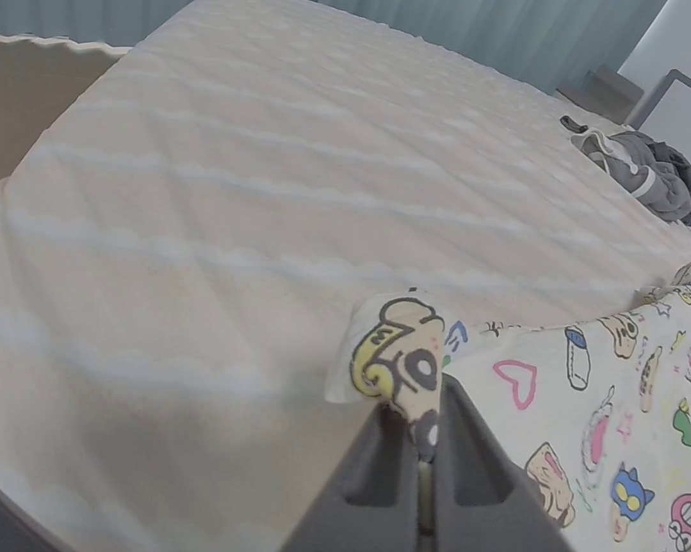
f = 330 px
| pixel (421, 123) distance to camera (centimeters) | 41.7 |
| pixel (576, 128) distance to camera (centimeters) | 75.5 |
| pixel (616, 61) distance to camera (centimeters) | 121.8 |
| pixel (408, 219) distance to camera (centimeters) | 28.7 |
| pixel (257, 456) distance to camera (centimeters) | 15.5 |
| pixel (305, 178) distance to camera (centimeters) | 28.5 |
